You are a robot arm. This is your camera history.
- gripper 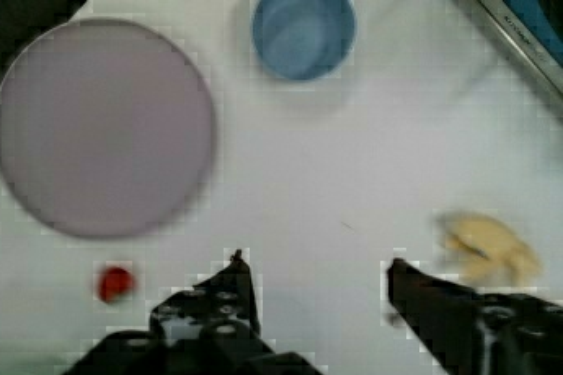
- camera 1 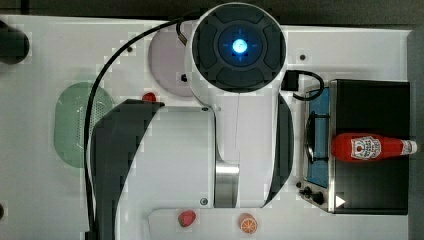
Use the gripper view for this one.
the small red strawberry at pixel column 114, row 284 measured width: 38mm.
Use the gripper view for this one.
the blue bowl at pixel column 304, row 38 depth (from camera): 537mm.
